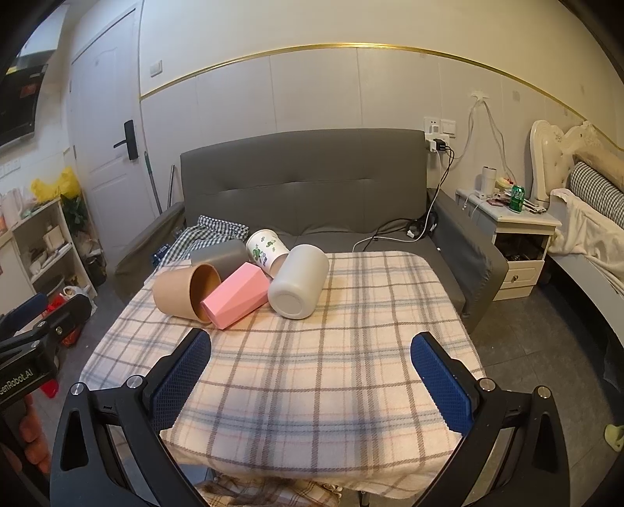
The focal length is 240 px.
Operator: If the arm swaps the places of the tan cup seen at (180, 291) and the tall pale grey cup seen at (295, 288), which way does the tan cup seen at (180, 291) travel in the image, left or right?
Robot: Right
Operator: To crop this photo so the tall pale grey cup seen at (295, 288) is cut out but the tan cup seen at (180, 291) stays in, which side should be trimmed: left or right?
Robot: Right
